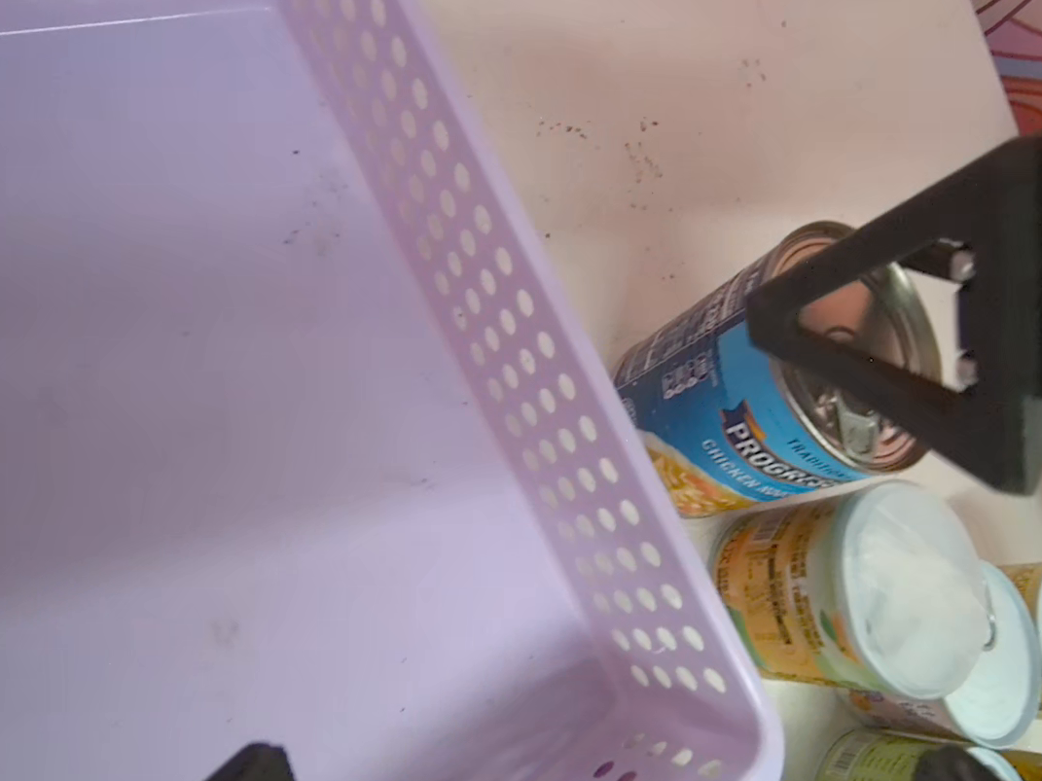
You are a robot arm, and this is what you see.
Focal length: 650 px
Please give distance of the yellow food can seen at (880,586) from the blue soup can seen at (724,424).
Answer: 8.1 centimetres
